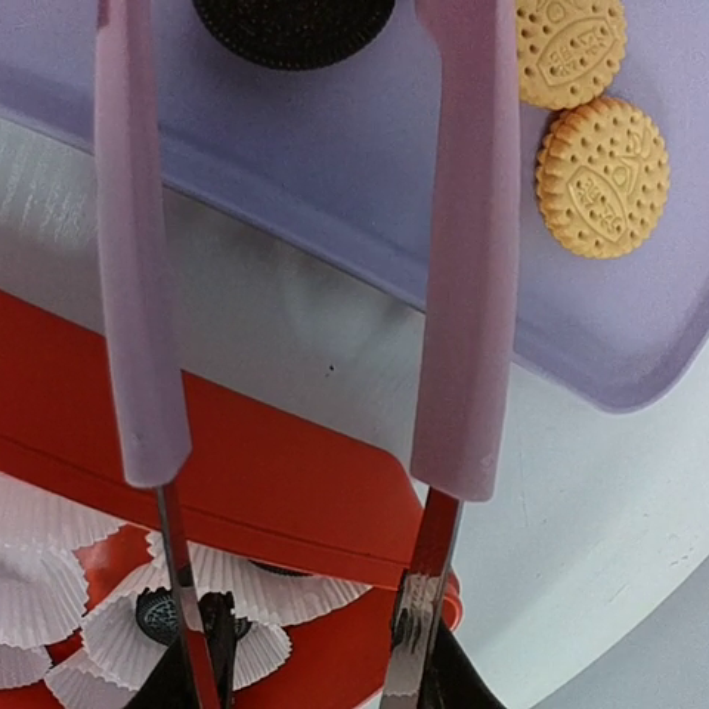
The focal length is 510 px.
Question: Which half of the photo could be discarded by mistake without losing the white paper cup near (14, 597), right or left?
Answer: Right.

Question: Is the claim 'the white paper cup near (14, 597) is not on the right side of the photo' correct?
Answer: Yes.

